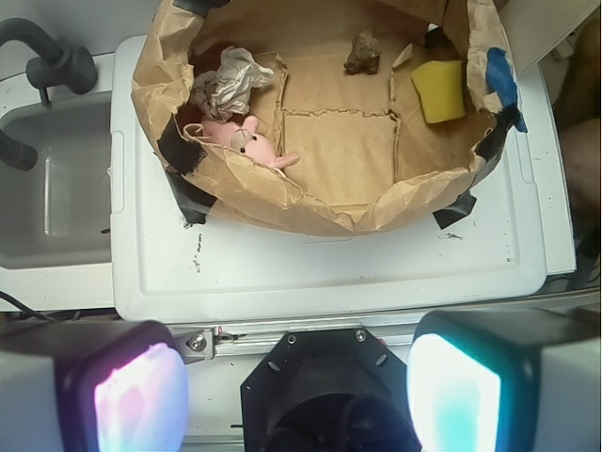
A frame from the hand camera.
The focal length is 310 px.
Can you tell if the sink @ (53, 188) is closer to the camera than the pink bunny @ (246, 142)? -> No
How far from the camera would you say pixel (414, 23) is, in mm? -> 282 mm
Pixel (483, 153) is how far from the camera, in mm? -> 162 mm
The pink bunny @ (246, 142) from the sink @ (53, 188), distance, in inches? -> 10.4 in
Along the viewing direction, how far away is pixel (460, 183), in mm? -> 168 mm
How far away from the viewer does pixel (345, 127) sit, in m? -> 0.288 m
